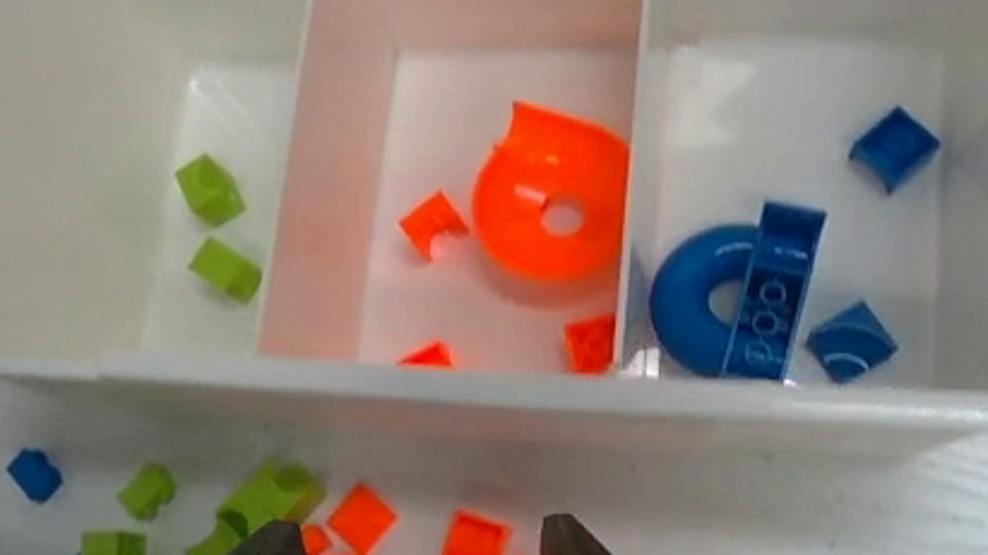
Q: To push the green block at (205, 181) toward the small blue lego at (30, 467), should I put my hand on the right or left side of the green block at (205, 181), as seen from the camera? Format: JSON
A: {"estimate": "right"}
Q: If a cloth is pulled across the picture starting from the left edge, which gets covered first: the small blue lego at (30, 467) or the green block at (205, 181)? Format: JSON
A: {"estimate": "the small blue lego"}
